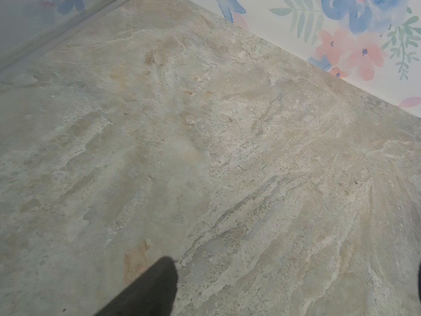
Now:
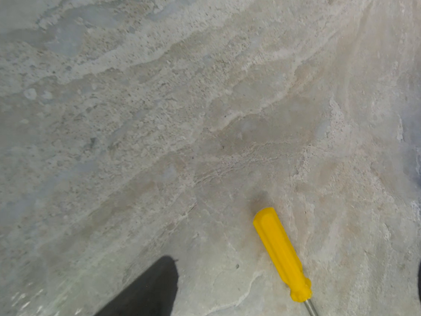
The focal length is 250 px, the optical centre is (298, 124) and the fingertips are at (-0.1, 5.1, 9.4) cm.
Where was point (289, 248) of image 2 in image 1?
out of view
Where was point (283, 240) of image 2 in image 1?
out of view
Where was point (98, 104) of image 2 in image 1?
out of view
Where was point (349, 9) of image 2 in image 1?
[359, 194]
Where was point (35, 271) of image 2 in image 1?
out of view
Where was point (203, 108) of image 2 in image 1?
[287, 302]
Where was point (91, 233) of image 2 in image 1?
out of view
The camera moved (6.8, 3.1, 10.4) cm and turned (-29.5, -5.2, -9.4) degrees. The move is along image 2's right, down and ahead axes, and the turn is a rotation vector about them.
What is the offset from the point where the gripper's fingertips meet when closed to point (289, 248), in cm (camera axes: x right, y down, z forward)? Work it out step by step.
In image 1: out of view, so can't triangulate
Depth ≈ 17.9 cm
Right of the camera ≈ -0.6 cm
Down from the camera ≈ 8.3 cm
Offset = (right, down, depth) − fingertips = (-0.6, 8.3, 17.9) − (-0.1, 5.1, 9.4) = (-0.5, 3.2, 8.5) cm
Between the fingers? no
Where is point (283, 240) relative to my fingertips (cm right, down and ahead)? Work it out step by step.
In image 1: out of view, so can't triangulate
Depth ≈ 17.7 cm
Right of the camera ≈ -1.1 cm
Down from the camera ≈ 7.6 cm
Offset = (right, down, depth) − fingertips = (-1.1, 7.6, 17.7) − (-0.1, 5.1, 9.4) = (-1.0, 2.5, 8.3) cm
Between the fingers? no
